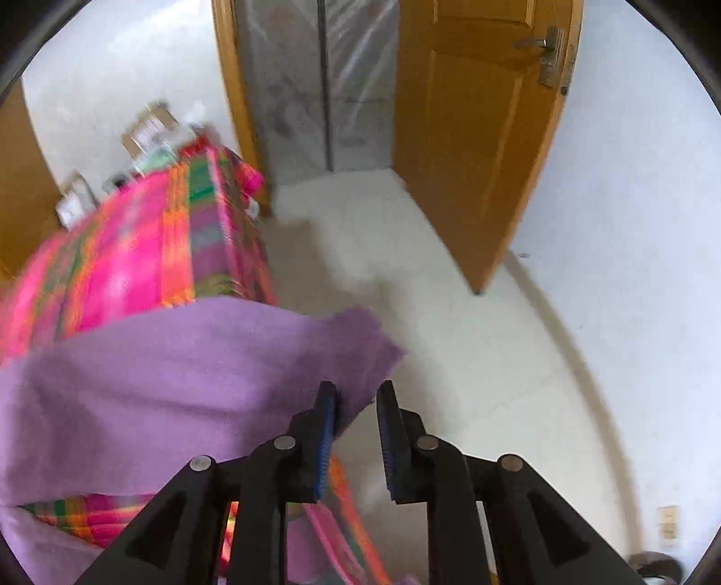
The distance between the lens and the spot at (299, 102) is 115.9 cm.
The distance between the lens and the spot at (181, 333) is 14.6 cm.
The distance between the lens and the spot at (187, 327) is 14.9 cm.
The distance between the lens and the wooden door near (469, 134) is 80.5 cm.
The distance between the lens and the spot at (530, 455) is 67.1 cm.
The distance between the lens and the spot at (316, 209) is 139.0 cm.
